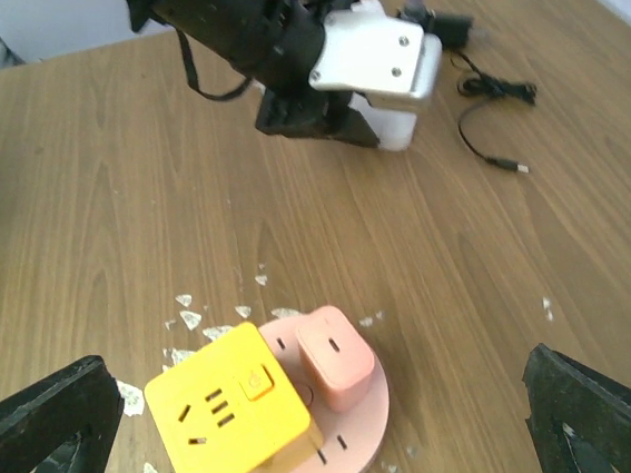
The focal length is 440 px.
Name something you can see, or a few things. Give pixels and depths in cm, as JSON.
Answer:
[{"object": "yellow cube adapter", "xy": [224, 411], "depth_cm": 19.2}, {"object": "pink plug", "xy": [335, 355], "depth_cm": 21.7}, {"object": "white adapter", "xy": [398, 132], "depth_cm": 38.6}, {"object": "round pink socket", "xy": [352, 450], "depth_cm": 23.2}]

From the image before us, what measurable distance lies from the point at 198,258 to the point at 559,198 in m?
0.29

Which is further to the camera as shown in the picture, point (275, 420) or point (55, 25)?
point (55, 25)

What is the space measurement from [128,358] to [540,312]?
0.28 metres

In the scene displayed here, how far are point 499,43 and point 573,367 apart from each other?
1.536 ft

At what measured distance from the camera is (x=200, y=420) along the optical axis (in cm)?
19.1

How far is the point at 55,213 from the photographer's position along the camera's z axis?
15.12 inches

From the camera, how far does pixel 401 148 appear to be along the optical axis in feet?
1.27

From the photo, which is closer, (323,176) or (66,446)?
(66,446)

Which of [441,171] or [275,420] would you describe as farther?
[441,171]

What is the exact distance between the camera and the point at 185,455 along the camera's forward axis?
183 mm

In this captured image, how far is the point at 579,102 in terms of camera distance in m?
0.40

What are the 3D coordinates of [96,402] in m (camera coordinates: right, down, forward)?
(-0.044, 0.033, 0.087)

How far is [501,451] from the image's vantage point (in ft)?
0.82

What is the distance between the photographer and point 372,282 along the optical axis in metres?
0.32

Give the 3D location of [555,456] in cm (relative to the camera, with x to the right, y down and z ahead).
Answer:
(4.7, 4.3, 8.4)

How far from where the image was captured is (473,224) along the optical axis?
0.34 meters

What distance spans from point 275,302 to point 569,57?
15.38 inches
